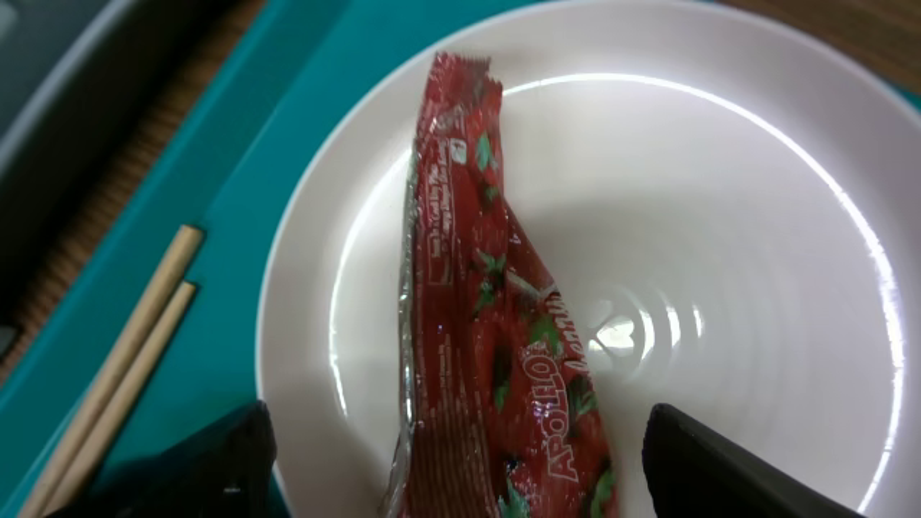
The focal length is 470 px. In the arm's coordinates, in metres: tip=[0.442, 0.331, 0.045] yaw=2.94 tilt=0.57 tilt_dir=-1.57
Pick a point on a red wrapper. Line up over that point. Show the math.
Red wrapper: at (504, 455)
Spot straight below the gripper: (466, 410)
Gap right in the image ~ 0.009 m
Gap up in the image ~ -0.010 m
Image right, in the arm's axes = (cos(yaw), sin(yaw)) = (cos(2.94), sin(2.94)) = (-0.980, 0.200)
Image up, in the arm's axes = (-sin(yaw), cos(yaw)) = (-0.200, -0.980)
Move = gap right * image right + gap up * image up = 0.009 * (-0.980, 0.200) + (-0.010) * (-0.200, -0.980) = (-0.007, 0.012) m
Target = tip + move = (0.442, 0.331) + (-0.007, 0.012) = (0.435, 0.343) m
Length of the move = sqrt((-0.007)**2 + 0.012**2) = 0.014 m
Lined up before the move (within 0.02 m)? 0.014 < 0.02, so yes
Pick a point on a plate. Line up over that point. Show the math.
Plate: at (714, 148)
Spot straight below the gripper: (466, 410)
Gap right in the image ~ 0.069 m
Gap up in the image ~ 0.070 m
Image right, in the arm's axes = (cos(yaw), sin(yaw)) = (cos(2.94), sin(2.94)) = (-0.980, 0.200)
Image up, in the arm's axes = (-sin(yaw), cos(yaw)) = (-0.200, -0.980)
Move = gap right * image right + gap up * image up = 0.069 * (-0.980, 0.200) + 0.070 * (-0.200, -0.980) = (-0.082, -0.055) m
Target = tip + move = (0.442, 0.331) + (-0.082, -0.055) = (0.360, 0.276) m
Length of the move = sqrt((-0.082)**2 + (-0.055)**2) = 0.099 m
Lined up before the move (within 0.02 m)? 0.099 >= 0.02, so no
